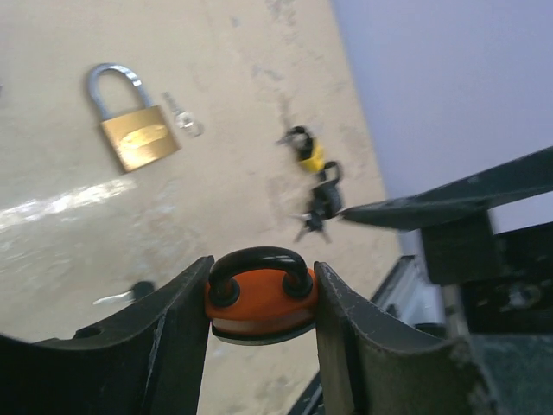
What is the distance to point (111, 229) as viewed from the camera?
308 millimetres

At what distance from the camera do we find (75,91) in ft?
0.987

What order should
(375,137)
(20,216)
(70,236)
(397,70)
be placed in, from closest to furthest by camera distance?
(20,216) → (70,236) → (397,70) → (375,137)

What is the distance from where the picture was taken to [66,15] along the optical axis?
0.999 ft

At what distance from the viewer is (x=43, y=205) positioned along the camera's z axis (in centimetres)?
27.0

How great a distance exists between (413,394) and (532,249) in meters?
0.183

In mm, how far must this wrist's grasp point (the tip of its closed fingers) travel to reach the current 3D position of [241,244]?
283

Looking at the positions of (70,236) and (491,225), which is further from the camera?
(70,236)

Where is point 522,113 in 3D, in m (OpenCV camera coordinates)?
(0.461, -0.185, 0.639)

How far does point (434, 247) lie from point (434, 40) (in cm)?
63.4

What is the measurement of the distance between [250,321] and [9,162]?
258mm

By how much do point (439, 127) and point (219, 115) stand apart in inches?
20.47

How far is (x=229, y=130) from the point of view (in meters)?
0.440

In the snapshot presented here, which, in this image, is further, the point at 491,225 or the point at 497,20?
the point at 497,20

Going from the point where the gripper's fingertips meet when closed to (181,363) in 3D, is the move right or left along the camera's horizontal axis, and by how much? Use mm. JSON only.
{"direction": "left", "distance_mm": 19}

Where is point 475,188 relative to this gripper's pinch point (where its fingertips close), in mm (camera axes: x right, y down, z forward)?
(110, -36, 27)

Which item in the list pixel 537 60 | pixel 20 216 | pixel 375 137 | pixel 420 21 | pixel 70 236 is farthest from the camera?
pixel 375 137

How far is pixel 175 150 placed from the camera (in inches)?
14.01

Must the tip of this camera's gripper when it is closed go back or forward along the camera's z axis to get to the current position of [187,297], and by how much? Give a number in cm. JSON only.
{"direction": "back", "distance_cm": 5.0}

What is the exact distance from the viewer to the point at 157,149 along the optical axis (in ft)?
1.110

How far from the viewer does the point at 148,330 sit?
0.071 meters

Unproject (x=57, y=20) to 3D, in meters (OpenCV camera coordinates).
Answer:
(-0.201, -0.170, 0.298)

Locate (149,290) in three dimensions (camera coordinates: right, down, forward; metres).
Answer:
(-0.127, 0.077, 0.323)

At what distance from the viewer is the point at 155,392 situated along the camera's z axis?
72 mm

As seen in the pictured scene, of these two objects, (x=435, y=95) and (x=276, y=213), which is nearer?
(x=276, y=213)

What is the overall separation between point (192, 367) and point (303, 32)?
25.26 inches

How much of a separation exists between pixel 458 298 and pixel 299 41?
540mm
